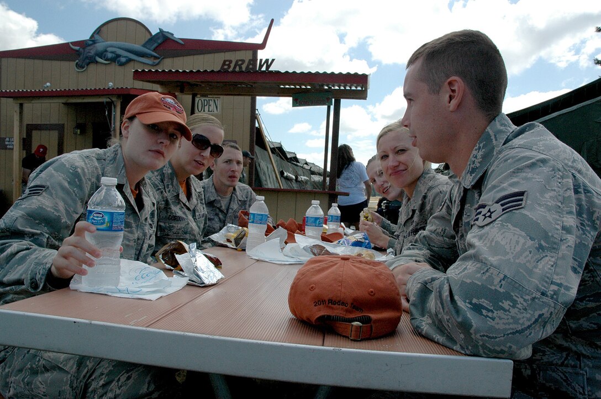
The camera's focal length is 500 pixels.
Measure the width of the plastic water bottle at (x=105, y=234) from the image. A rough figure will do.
69 mm.
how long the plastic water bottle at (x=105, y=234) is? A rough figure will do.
208 mm.
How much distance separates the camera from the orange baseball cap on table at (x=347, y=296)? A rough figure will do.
775 mm.
